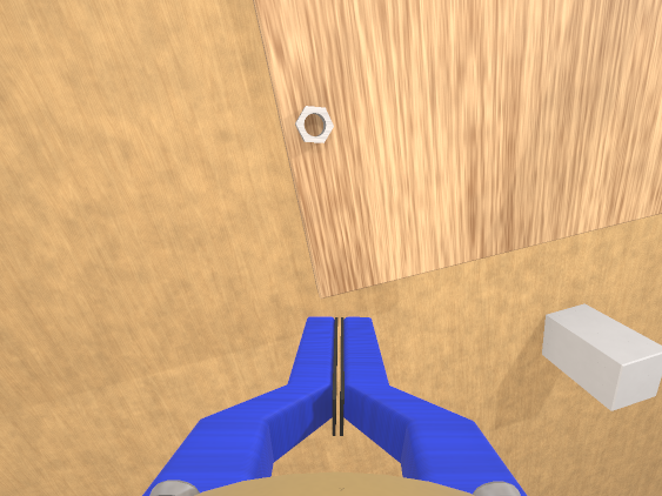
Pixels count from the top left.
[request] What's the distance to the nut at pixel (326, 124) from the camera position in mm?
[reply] 245 millimetres
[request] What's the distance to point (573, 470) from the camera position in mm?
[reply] 1705 millimetres
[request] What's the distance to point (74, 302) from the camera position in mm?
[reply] 932 millimetres
